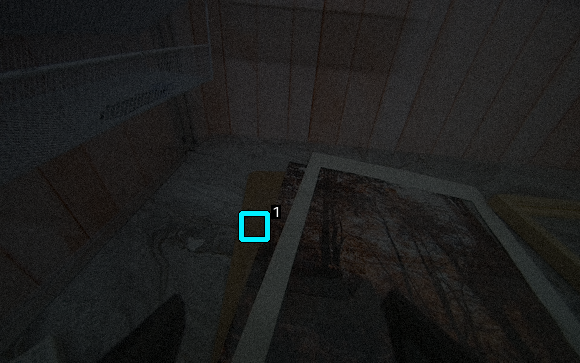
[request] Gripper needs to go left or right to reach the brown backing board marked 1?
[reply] left
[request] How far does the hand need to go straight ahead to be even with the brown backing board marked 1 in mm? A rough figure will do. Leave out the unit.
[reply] 160
